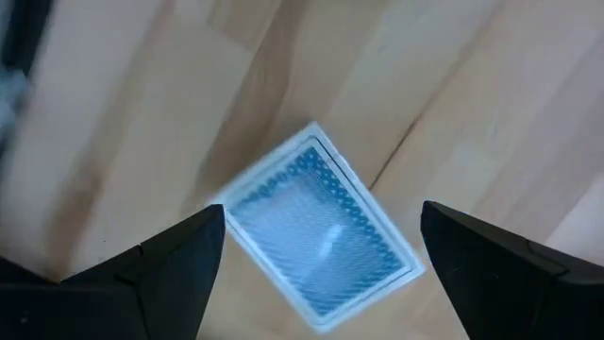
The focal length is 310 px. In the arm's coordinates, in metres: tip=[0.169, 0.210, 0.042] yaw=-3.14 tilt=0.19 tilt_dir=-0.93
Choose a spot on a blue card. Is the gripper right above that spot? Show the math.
Blue card: pixel (316, 227)
Where the gripper would land: (332, 191)
Gap right in the picture ≈ -0.008 m
Gap up in the picture ≈ -0.018 m
Picture right, in the arm's axes = (cos(yaw), sin(yaw)) = (cos(-3.14), sin(-3.14)) = (-1.000, -0.002)
Picture up, in the arm's axes = (-sin(yaw), cos(yaw)) = (0.002, -1.000)
Move = gap right × picture right + gap up × picture up = -0.008 × (-1.000, -0.002) + (-0.018) × (0.002, -1.000) = (0.008, 0.018) m
New position = tip + move = (0.169, 0.210) + (0.008, 0.018) = (0.177, 0.228) m
Length of the move = √(0.008² + 0.018²) = 0.01970 m
Lined up (within 0.02 m)? 0.01970 < 0.02, so yes
